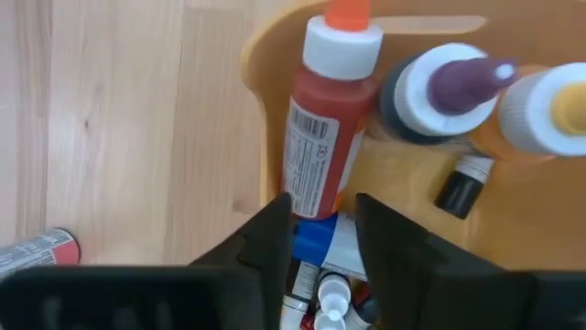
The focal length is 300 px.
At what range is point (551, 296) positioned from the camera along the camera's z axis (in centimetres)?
3.6

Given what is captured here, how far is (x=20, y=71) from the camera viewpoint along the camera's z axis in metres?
0.210

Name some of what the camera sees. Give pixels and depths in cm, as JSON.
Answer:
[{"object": "blue-bodied bottle", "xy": [316, 240], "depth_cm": 16.0}, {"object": "red bottle", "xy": [322, 129], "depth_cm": 12.0}, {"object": "yellow tray", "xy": [394, 196], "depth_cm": 18.7}]

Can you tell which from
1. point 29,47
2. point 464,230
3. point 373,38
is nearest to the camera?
point 373,38

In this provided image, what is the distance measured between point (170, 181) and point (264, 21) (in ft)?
0.400

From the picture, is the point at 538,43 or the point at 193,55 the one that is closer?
the point at 538,43

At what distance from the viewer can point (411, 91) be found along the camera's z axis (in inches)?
3.54

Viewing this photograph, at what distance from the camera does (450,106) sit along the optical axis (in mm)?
85

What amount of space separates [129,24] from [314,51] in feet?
0.515

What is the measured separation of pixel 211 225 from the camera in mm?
205

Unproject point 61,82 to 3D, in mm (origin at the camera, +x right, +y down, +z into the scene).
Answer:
(-161, -57, 207)

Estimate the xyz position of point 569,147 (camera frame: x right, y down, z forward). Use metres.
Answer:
(0.083, -0.005, 0.089)

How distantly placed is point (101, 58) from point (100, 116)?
40 millimetres

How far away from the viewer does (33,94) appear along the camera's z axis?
0.210 metres

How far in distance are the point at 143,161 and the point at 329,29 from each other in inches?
6.32

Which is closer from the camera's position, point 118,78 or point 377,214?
point 377,214

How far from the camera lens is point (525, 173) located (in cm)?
15.2

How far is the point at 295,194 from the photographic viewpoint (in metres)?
0.152
